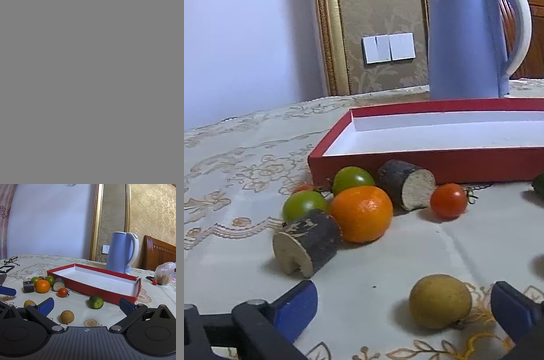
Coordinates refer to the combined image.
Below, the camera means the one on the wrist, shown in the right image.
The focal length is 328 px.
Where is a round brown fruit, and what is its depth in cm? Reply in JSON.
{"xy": [440, 302], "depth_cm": 14.8}
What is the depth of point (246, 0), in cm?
80.5
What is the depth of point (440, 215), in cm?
24.4
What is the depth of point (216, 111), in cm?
91.2
